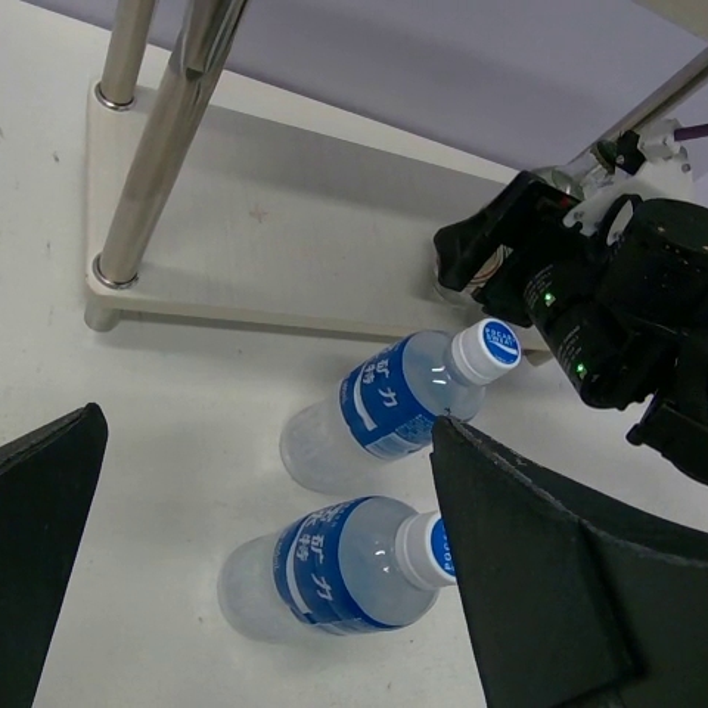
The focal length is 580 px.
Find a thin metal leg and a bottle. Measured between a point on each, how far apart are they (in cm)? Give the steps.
Thin metal leg: pixel (196, 62), depth ~ 23.6 cm
Bottle: pixel (360, 567), depth ~ 25.6 cm
Difference across the image ~ 22.5 cm
Depth difference = 25.6 - 23.6 = 2.0 cm
Total distance = sqrt(difference across the image**2 + depth difference**2) = sqrt(22.5**2 + 2.0**2) = 22.6 cm
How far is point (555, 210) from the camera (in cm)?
38.8
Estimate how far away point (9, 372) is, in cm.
38.7
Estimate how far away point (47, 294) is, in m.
0.42
